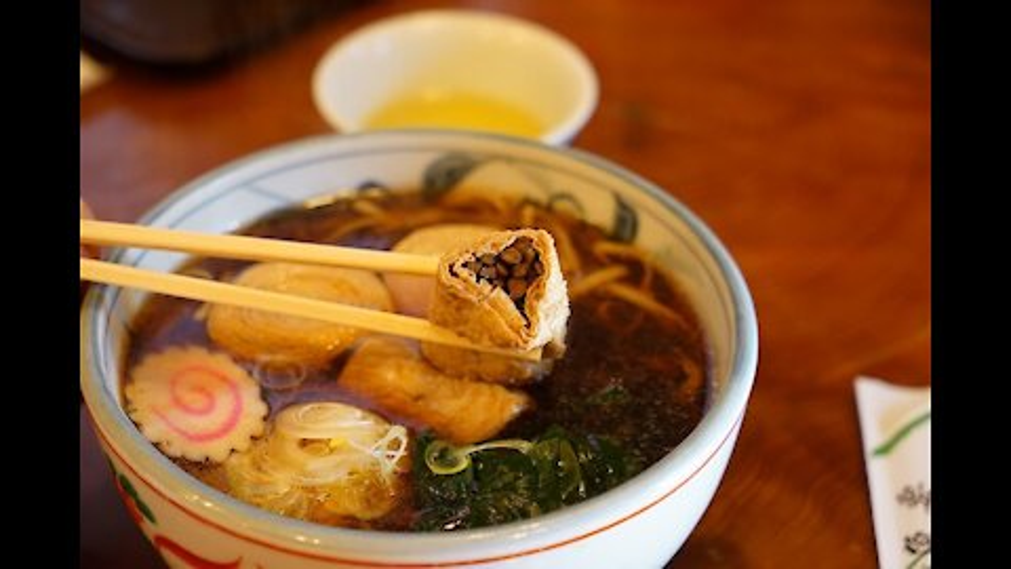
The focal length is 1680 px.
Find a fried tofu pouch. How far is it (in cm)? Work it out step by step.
Pixel: (428, 393)
Opposite edges: (346, 363), (508, 422)
Size in the image = √((508 - 346)² + (422 - 363)²) = 172 px
Physical size ≈ 4.8 cm
Depth = focal length × physical size / size in the image = 1680 × 4.8 / 172 = 46.9 cm
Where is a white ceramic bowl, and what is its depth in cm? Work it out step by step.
Pixel: (458, 68)
Opposite edges: (319, 64), (595, 74)
Size in the image = √((595 - 319)² + (74 - 64)²) = 276 px
Physical size ≈ 11.5 cm
Depth = focal length × physical size / size in the image = 1680 × 11.5 / 276 = 70.0 cm
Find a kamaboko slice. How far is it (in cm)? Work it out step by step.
Pixel: (194, 403)
Opposite edges: (127, 382), (262, 424)
Size in the image = √((262 - 127)² + (424 - 382)²) = 141 px
Physical size ≈ 3.9 cm
Depth = focal length × physical size / size in the image = 1680 × 3.9 / 141 = 46.5 cm
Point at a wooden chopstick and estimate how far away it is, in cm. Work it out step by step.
Pixel: (287, 304)
Opposite edges: (81, 266), (540, 355)
Size in the image = √((540 - 81)² + (355 - 266)²) = 468 px
Physical size ≈ 12.5 cm
Depth = focal length × physical size / size in the image = 1680 × 12.5 / 468 = 44.9 cm
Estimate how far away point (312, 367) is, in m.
0.48
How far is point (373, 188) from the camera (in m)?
0.55
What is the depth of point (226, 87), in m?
0.71
